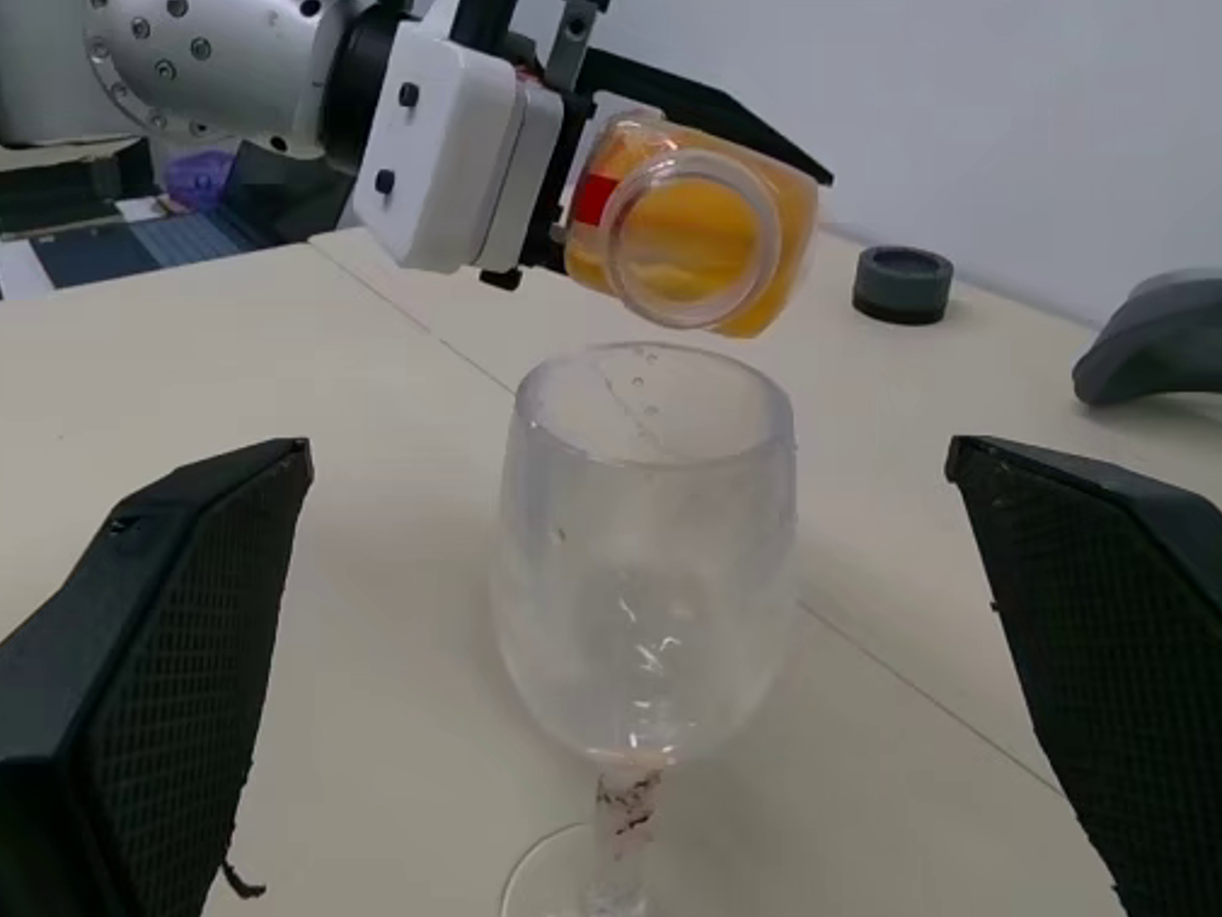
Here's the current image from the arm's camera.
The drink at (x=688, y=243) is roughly 5.7 cm across.
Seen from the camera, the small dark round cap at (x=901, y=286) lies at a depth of 64.3 cm.
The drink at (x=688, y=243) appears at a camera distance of 22.0 cm.
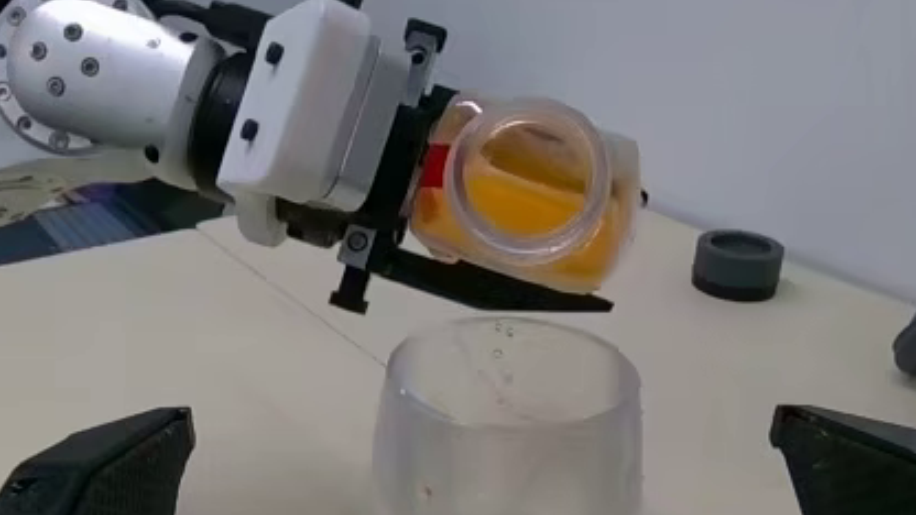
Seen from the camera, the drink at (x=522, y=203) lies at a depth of 22.7 cm.
